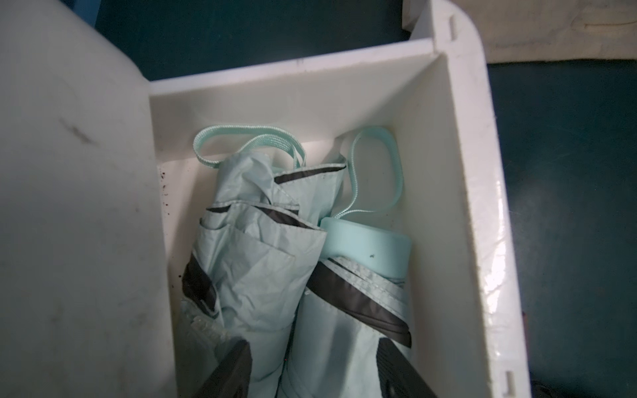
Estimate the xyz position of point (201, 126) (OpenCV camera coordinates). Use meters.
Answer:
(-0.061, -0.045, 0.121)

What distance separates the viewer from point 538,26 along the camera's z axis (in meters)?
0.21

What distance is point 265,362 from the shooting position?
10.0 cm

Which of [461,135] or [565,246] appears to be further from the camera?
[565,246]

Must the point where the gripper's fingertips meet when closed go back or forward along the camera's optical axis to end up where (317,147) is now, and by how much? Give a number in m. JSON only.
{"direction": "forward", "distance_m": 0.070}

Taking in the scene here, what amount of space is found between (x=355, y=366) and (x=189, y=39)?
0.32 meters

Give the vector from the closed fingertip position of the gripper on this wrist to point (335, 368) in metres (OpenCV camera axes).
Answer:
(0.009, 0.014, 0.006)

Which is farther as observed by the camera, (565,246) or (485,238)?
(565,246)

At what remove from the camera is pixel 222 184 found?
0.11m

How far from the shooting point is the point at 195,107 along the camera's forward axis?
0.10 m

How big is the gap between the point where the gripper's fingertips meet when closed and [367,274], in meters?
0.04

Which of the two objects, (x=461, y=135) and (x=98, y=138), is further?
(x=461, y=135)

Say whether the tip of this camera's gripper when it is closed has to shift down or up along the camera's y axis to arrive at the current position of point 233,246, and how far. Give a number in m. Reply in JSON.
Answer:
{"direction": "up", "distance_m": 0.038}

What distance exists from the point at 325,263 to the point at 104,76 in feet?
0.34

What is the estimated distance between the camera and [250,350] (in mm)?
96

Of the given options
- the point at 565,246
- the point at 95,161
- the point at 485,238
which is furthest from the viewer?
the point at 565,246

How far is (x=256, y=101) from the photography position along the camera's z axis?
10.4cm

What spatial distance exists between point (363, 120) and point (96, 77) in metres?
0.12

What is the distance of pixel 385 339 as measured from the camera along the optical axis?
0.290 ft

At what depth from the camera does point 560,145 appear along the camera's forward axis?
8.28 inches

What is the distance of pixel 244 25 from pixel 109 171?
0.807 ft

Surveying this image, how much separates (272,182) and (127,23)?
29.9 cm

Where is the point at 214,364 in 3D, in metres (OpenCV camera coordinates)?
(-0.041, 0.057, 0.092)

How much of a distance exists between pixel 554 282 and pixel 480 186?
0.711 ft

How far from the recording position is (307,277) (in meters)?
0.10

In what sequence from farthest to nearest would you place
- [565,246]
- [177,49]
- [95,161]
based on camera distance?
[177,49], [565,246], [95,161]

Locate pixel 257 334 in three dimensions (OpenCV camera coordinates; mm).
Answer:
(-25, 48, 96)
